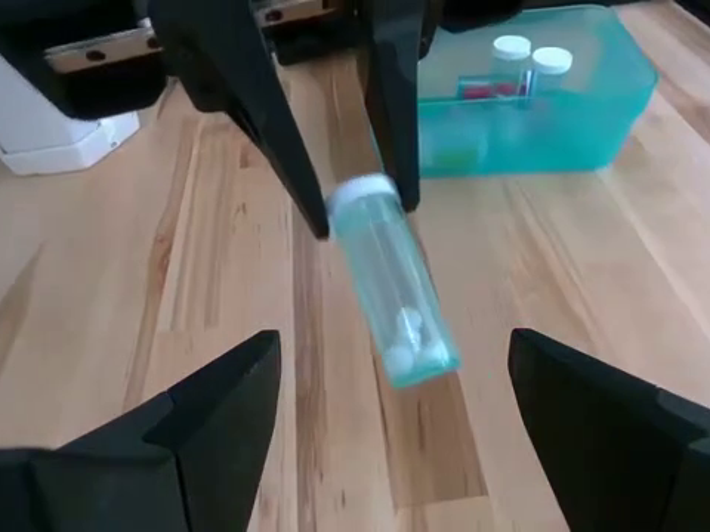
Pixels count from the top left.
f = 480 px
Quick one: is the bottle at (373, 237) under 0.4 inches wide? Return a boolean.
False

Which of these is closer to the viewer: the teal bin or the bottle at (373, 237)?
The bottle

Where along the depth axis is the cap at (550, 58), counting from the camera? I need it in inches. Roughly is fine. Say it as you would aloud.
Thirteen inches

